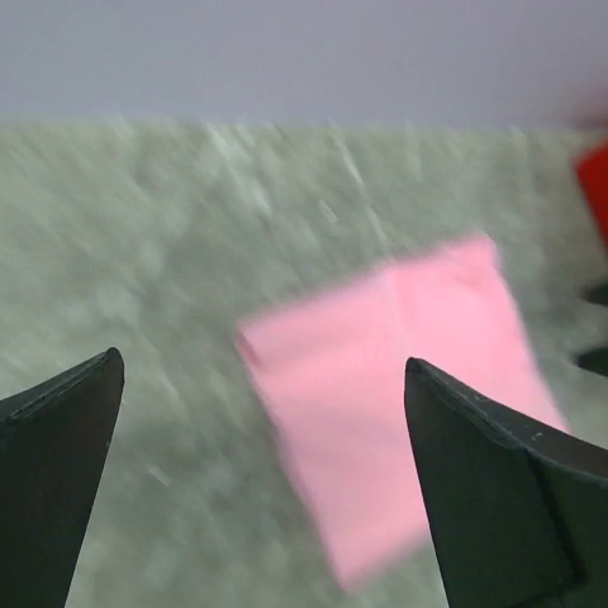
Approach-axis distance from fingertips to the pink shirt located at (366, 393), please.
0.121 m.
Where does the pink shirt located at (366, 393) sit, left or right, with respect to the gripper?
Right.
